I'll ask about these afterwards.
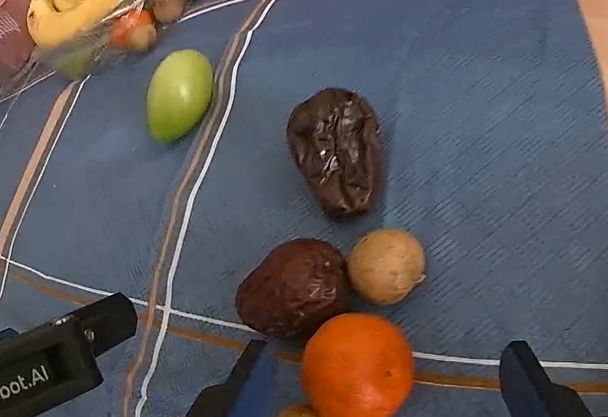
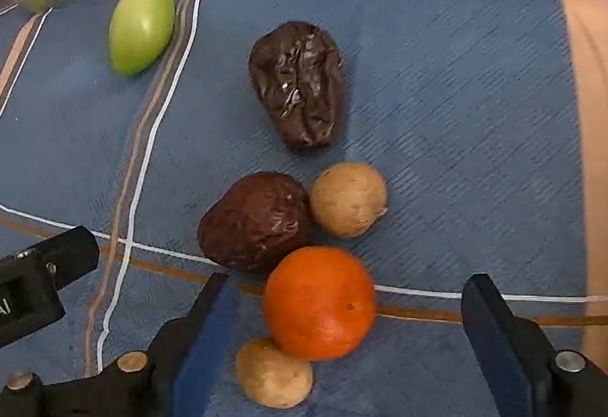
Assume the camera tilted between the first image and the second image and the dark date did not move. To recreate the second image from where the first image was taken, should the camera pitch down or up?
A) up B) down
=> B
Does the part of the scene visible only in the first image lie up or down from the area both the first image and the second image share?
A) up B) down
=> A
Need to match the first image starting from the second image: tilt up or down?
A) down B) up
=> B
